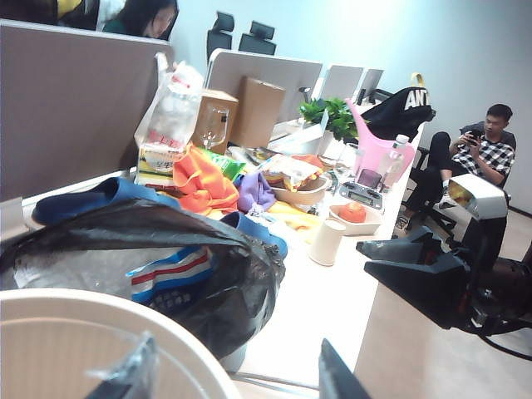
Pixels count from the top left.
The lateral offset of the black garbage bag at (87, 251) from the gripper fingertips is 19 centimetres left.
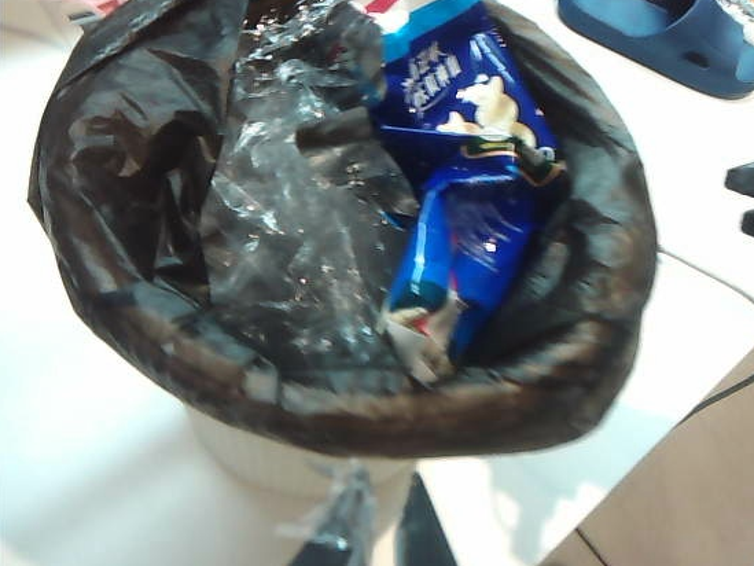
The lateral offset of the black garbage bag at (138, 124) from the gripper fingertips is 11 centimetres left.
